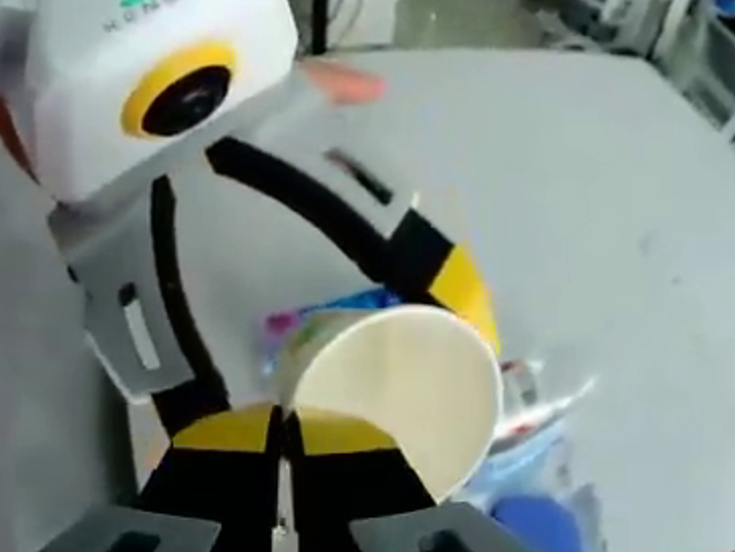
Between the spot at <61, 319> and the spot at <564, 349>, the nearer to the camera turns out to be the spot at <61, 319>.
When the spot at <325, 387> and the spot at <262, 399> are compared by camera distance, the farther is the spot at <262, 399>.
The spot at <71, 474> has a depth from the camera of 9.0 inches.
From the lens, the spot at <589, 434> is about 12.8 inches away.
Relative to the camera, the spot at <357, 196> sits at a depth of 5.4 inches.
